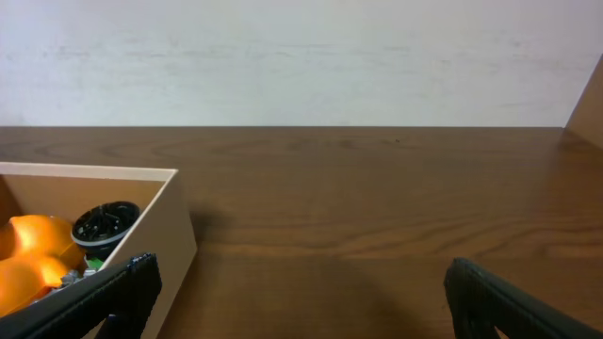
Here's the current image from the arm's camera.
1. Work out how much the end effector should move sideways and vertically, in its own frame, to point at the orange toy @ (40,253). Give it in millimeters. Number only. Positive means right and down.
(-209, 93)
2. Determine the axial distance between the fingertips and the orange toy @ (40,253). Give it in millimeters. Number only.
120
